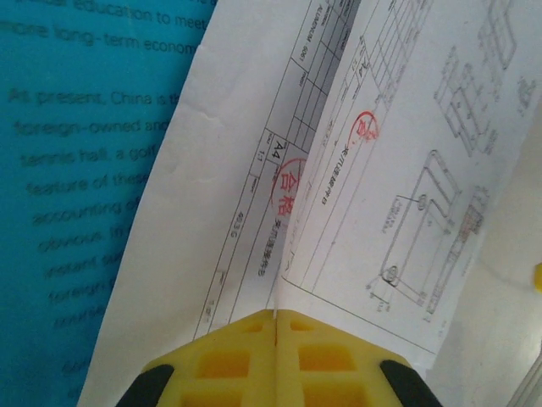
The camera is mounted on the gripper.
Question: What's the depth of the spot at pixel (111,359) in this frame, in mm?
Answer: The camera is 87mm from the spot at pixel (111,359).

Question: What's the depth of the teal sheet at (76,186) in this frame, in mm?
Answer: The camera is 76mm from the teal sheet at (76,186).

Question: What's the depth of the spot at pixel (92,389) in this frame, in mm?
Answer: The camera is 86mm from the spot at pixel (92,389).

Question: What's the depth of the spot at pixel (514,102) in this frame, in mm?
Answer: The camera is 213mm from the spot at pixel (514,102).

Question: What's the depth of the white sheet at (254,178) in this frame, in mm?
Answer: The camera is 106mm from the white sheet at (254,178).

Question: What's the depth of the spot at pixel (323,147) in this frame, in mm?
Answer: The camera is 125mm from the spot at pixel (323,147).

Question: Camera distance of the spot at pixel (136,124), in mm?
Answer: 82mm from the camera.

Question: Quick one: depth of the spot at pixel (170,135), in mm?
Answer: I'd estimate 87mm.

